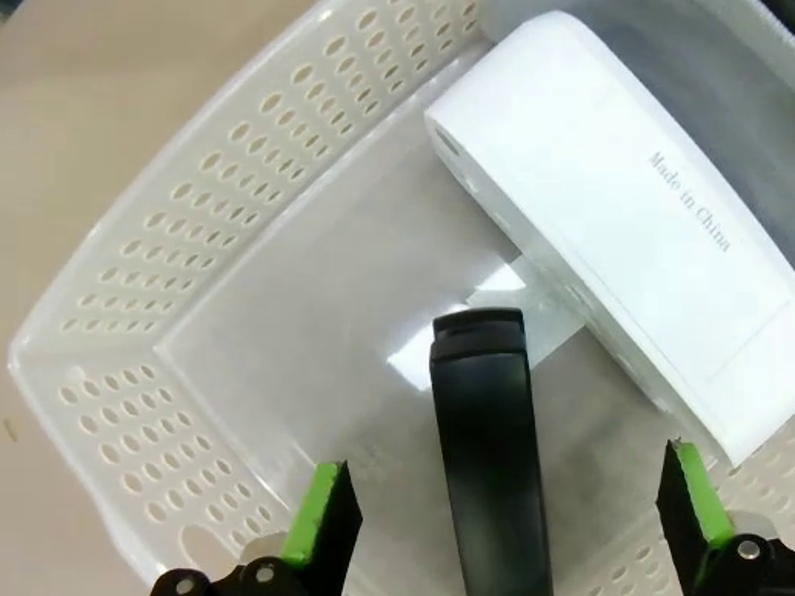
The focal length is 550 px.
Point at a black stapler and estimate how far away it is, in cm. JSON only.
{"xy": [489, 492], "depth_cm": 16.3}
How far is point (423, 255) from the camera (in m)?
0.208
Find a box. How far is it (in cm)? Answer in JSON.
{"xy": [631, 275], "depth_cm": 13.6}
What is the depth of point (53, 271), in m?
0.208
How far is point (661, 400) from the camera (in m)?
0.174
